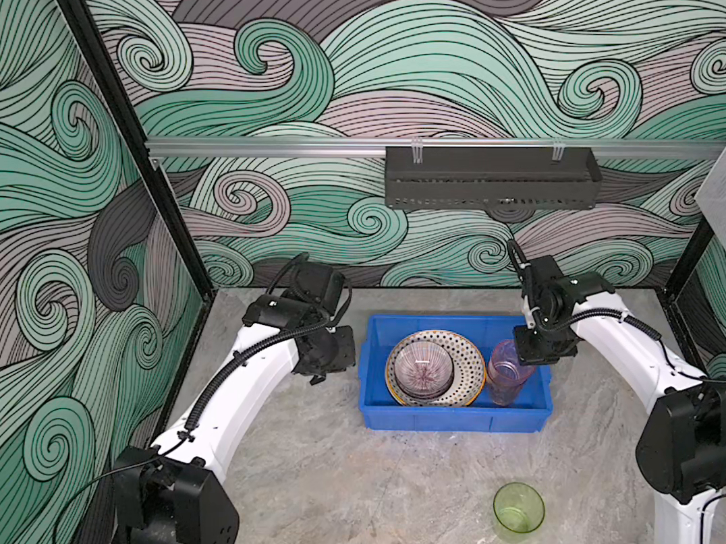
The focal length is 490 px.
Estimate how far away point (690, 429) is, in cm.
52.2
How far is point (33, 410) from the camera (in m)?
0.723
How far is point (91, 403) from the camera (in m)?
0.853
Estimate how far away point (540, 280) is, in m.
0.754
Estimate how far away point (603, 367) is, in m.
1.087
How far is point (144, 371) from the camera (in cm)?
100.8
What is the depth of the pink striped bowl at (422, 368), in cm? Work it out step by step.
Opposite edges: (402, 389), (443, 348)
Real size ≈ 11.3 cm
Size in the image = sqrt((443 - 402)^2 + (389 - 348)^2) = 58 px
Distance = focal length * real size / size in the image = 490 * 11.3 / 58 = 95.5 cm
